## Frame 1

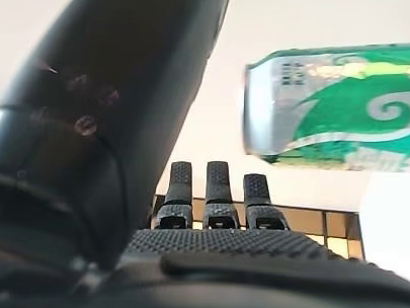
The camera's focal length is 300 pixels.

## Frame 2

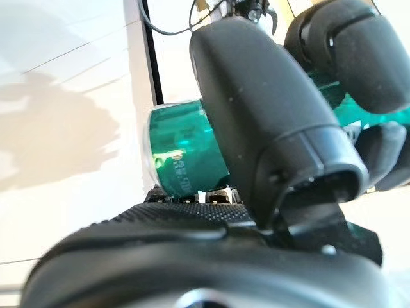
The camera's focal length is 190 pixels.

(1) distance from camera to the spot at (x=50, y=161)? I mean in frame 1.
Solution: 0.048 m
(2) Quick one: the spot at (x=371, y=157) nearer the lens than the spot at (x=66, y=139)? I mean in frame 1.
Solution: No
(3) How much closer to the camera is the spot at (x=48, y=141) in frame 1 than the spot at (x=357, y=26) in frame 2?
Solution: 0.027 m
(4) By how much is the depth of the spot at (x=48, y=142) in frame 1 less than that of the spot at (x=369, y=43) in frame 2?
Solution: 0.026 m
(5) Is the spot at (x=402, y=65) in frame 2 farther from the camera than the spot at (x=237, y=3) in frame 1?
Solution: No
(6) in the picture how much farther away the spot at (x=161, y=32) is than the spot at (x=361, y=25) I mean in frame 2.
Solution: 0.283 m
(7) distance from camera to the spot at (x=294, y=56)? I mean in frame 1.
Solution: 0.156 m
